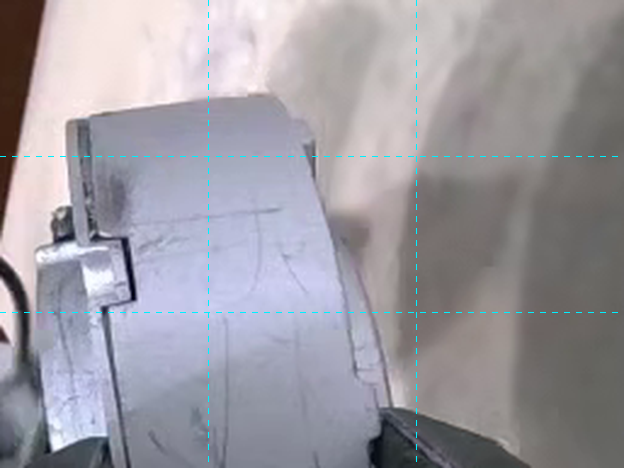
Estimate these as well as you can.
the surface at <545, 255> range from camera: 19 centimeters
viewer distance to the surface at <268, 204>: 11 centimeters
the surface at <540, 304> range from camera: 19 centimeters
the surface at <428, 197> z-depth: 23 centimeters
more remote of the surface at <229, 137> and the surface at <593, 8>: The surface at <593, 8>
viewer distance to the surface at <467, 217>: 21 centimeters
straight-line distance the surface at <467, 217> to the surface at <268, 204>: 11 centimeters
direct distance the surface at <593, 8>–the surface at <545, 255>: 5 centimeters
